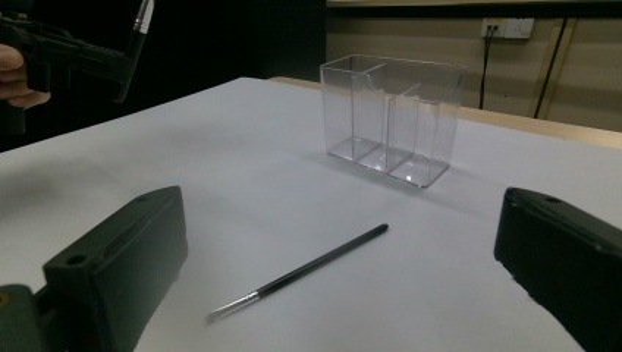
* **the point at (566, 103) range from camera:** 124cm
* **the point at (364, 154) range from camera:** 33cm
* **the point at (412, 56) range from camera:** 151cm
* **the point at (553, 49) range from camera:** 118cm
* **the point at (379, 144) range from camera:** 31cm
